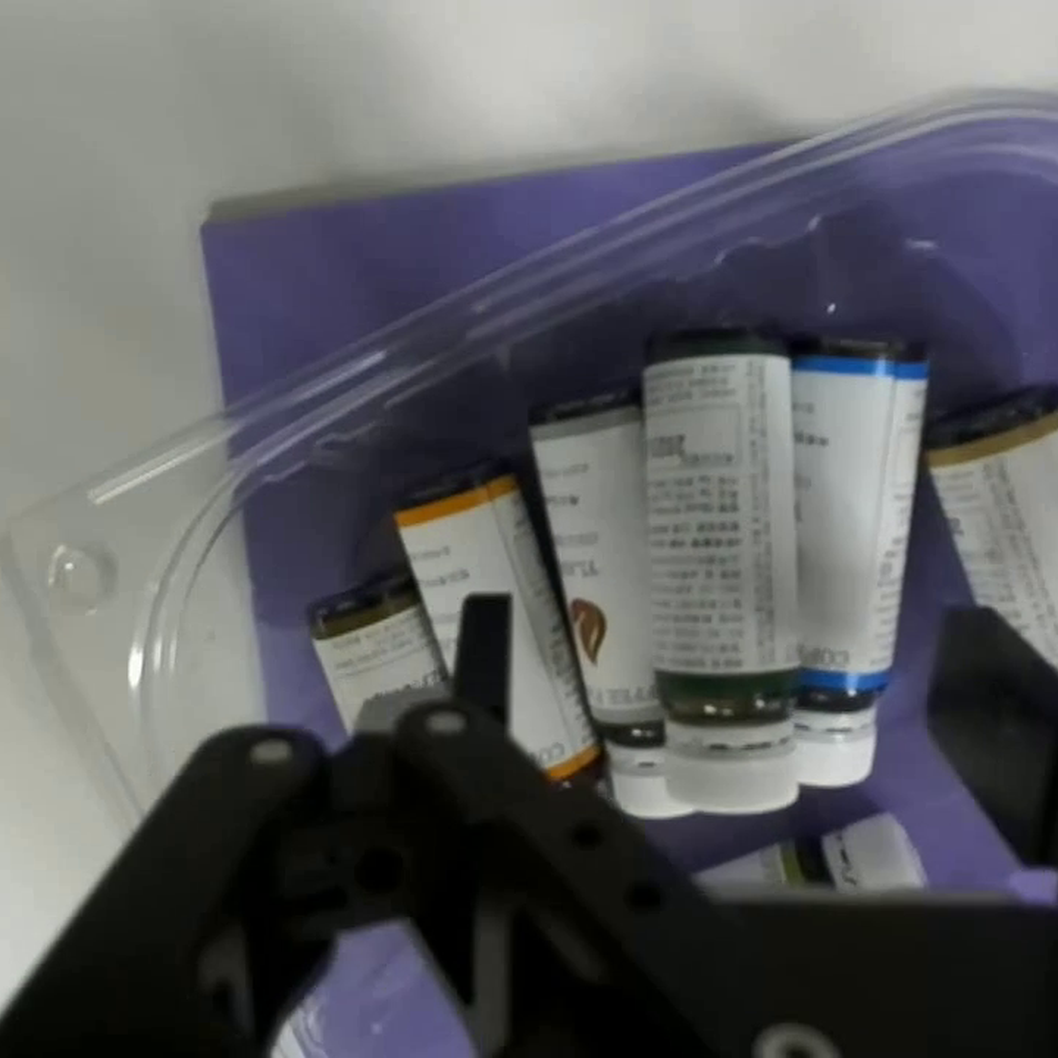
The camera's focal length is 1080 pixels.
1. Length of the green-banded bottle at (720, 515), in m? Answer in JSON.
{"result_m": 0.085}
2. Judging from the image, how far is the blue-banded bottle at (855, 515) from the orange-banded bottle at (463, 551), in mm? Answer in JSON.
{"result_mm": 68}
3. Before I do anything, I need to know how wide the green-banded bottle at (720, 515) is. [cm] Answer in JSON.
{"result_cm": 2.5}
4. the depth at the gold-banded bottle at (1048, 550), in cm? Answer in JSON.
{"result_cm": 17.5}
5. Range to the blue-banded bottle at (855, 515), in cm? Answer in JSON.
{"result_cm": 17.9}
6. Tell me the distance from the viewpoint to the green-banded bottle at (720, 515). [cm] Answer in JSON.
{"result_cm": 18.2}
